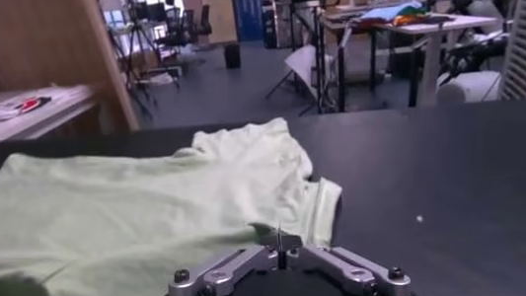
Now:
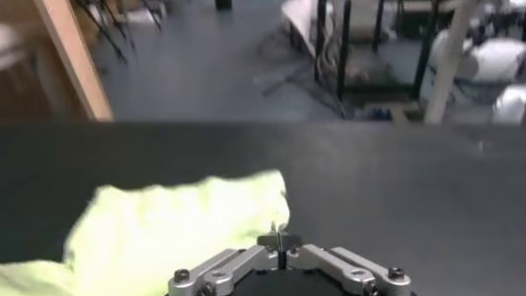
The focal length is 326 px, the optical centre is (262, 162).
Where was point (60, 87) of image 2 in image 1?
[114, 130]
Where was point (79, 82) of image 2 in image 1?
[133, 123]
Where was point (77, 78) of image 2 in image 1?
[132, 120]
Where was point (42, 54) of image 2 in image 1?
[104, 105]
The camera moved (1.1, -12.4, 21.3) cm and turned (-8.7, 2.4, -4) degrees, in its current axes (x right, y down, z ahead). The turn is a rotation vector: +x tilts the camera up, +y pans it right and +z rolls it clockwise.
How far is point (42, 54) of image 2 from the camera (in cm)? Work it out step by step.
Match in image 1: (104, 105)
Lens distortion: small
Corrected for the turn = (104, 105) rotated by (8.7, -2.4, 4) degrees = (86, 38)
Disparity in x = 86 - 42 = 44 px
Pixels from centre = 86 - 262 = -176 px
Depth = (focal length * move right - pixels from centre * move ahead) / disparity = (326 * 1.1 - (-176) * 21.3) / 44 = (358.6 - (-3748.8)) / 44 = 4107.4 / 44 = 93.3 cm
